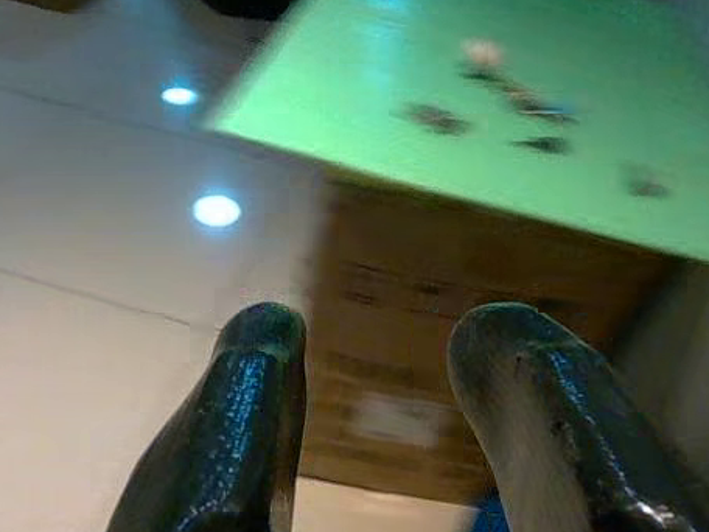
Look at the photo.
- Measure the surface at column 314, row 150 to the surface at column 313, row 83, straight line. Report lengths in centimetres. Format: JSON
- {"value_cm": 10.0}
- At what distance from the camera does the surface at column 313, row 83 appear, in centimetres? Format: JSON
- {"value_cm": 53.6}
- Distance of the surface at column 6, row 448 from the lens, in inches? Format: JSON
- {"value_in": 32.0}
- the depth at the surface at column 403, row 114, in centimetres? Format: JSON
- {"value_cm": 52.9}
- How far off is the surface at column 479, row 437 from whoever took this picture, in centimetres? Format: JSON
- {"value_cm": 9.7}
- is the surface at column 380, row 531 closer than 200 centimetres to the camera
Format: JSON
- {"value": true}
